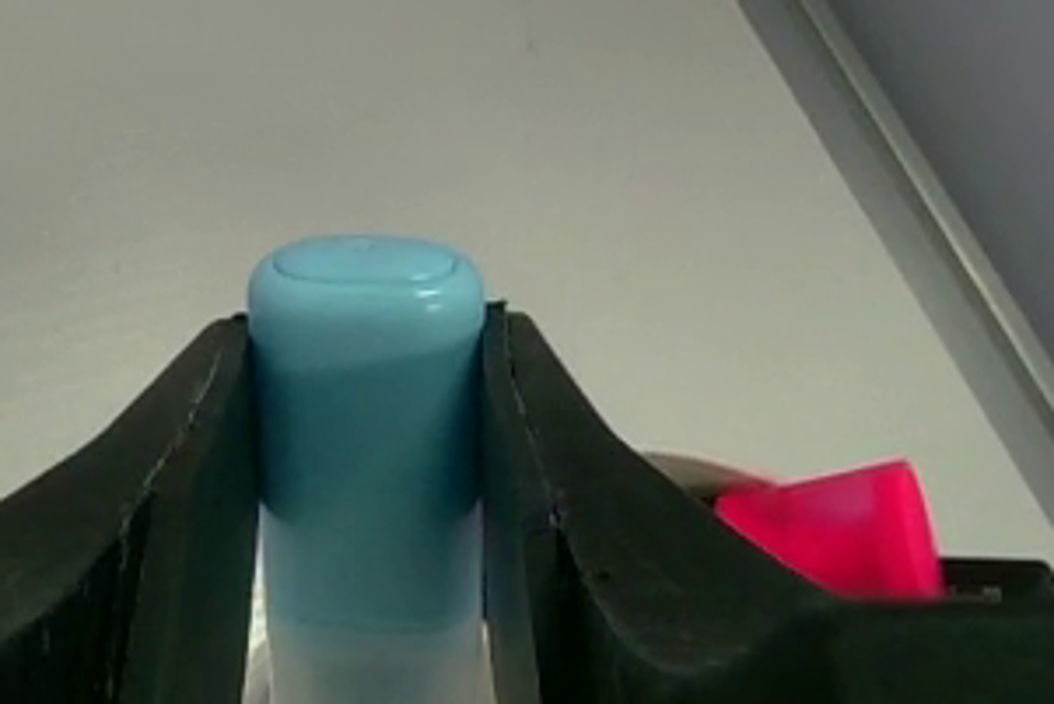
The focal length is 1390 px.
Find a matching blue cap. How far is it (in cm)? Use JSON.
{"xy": [362, 320], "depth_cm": 13.0}
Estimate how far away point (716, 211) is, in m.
0.397
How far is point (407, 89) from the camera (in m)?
0.384
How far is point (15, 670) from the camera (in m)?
0.060
